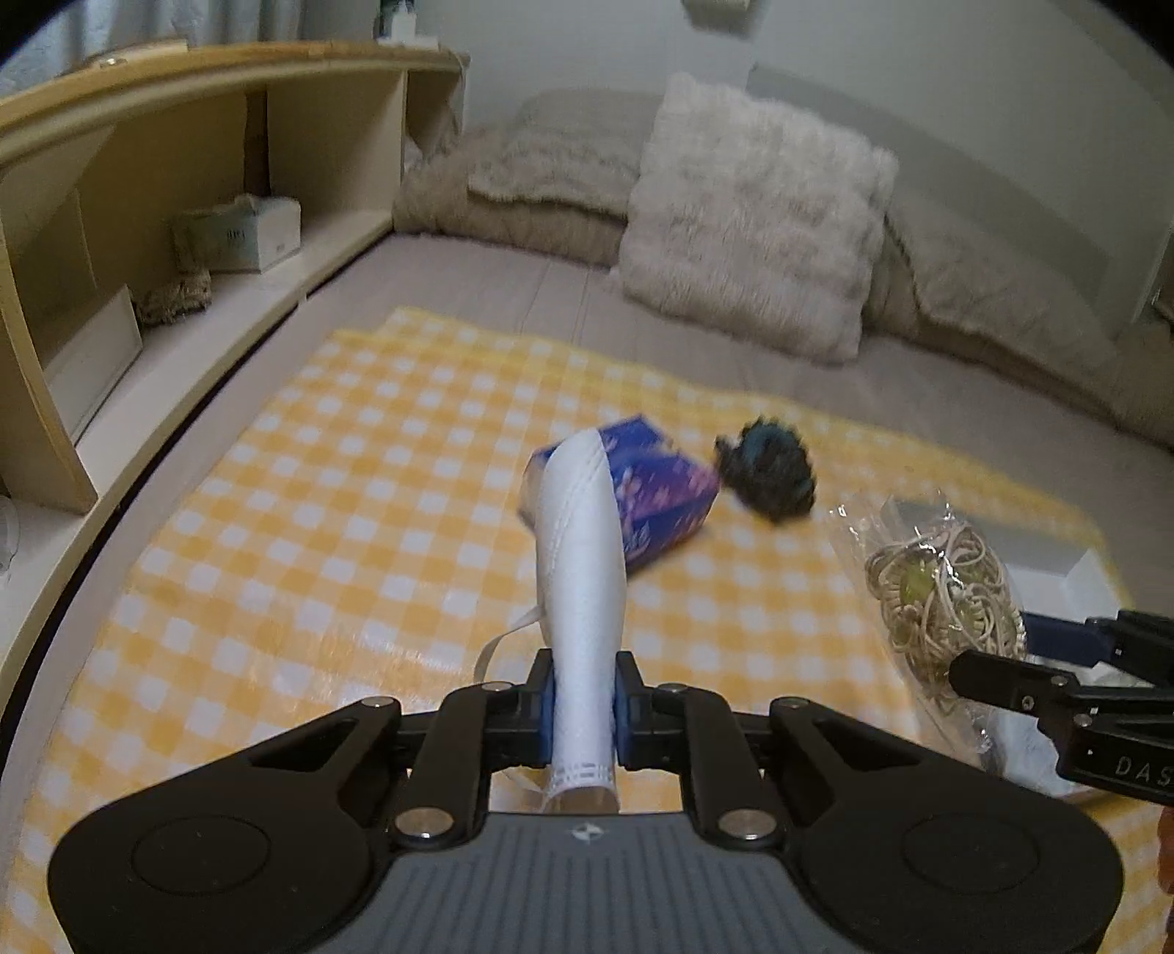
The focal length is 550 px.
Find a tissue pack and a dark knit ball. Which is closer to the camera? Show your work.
Tissue pack: pixel (654, 507), depth ≈ 35.8 cm
Dark knit ball: pixel (771, 470), depth ≈ 42.9 cm
Compare the depths: 35.8 < 42.9
Closer to the camera: tissue pack
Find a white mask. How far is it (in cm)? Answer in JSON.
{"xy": [584, 580], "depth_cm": 14.5}
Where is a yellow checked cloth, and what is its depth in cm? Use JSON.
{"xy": [309, 529], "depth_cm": 33.0}
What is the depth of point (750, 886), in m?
0.05
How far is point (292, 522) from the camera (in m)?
0.33
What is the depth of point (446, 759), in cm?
7.6
